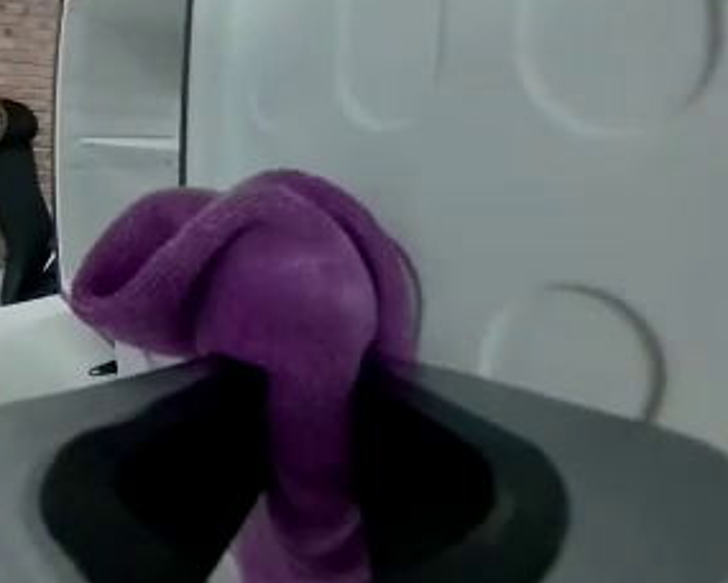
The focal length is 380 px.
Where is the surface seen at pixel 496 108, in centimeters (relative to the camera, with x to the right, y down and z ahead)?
(3.1, -4.0, 8.0)

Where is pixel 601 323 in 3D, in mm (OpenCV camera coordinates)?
(49, 9, 78)

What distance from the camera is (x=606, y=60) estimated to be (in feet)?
0.200

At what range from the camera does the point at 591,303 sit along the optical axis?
0.257 feet

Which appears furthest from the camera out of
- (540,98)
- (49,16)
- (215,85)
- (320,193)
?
(49,16)

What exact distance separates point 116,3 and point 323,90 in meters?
0.455

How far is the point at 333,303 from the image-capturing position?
9.1 centimetres

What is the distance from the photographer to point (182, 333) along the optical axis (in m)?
0.097

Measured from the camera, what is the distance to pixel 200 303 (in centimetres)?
9.4

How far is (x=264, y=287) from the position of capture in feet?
0.288

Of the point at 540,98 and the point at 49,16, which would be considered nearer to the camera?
the point at 540,98

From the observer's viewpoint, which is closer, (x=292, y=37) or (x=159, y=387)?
(x=159, y=387)

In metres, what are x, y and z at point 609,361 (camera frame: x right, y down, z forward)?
(0.051, 0.017, 0.079)

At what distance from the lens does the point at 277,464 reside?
10.3 centimetres

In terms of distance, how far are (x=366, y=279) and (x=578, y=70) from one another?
6.8 cm

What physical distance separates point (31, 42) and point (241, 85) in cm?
192.8

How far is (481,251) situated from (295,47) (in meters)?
0.097

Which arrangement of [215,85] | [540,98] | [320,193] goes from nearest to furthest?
[540,98] → [320,193] → [215,85]

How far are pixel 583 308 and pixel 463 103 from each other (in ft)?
0.175

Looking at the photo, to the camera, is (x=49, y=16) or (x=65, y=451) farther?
(x=49, y=16)

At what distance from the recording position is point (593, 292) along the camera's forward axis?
0.255 ft

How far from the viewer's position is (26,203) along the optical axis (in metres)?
1.064

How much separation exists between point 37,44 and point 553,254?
6.775 feet
